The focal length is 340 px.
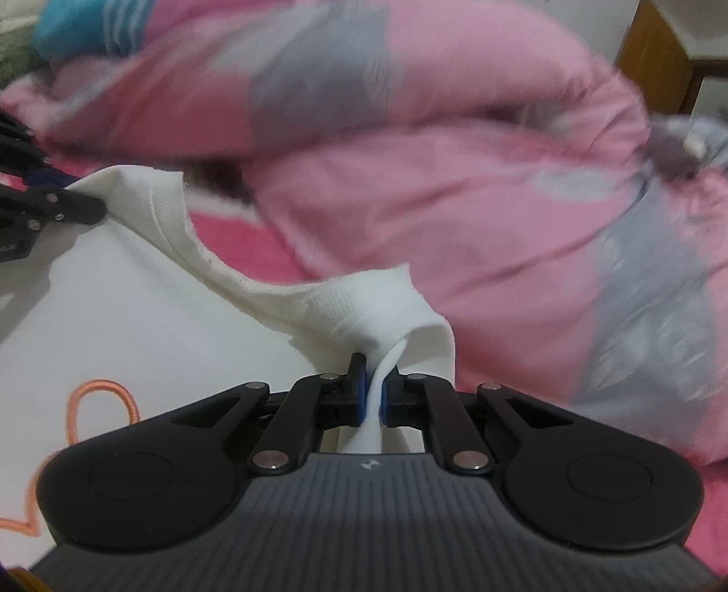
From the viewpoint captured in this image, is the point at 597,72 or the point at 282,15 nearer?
the point at 282,15

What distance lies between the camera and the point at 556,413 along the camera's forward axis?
7.0 centimetres

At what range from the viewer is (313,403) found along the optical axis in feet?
0.260

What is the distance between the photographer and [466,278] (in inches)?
8.29

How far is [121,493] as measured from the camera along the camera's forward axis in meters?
0.039

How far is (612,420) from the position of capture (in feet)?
0.566

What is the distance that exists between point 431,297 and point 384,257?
0.150 feet

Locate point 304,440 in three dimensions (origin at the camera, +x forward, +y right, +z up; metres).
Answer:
(0.064, -0.014, -0.032)

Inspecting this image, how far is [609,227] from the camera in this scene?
23.8cm

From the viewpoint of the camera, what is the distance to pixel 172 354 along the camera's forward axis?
0.141 meters

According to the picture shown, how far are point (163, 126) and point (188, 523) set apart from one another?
1.095 ft

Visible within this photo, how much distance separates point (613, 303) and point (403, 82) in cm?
24.1

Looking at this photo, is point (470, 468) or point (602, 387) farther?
point (602, 387)

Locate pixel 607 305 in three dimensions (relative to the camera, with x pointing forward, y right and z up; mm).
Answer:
(187, 158, -15)

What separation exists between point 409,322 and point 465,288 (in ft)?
0.325

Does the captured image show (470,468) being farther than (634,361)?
No

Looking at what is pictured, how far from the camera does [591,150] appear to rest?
1.064 feet

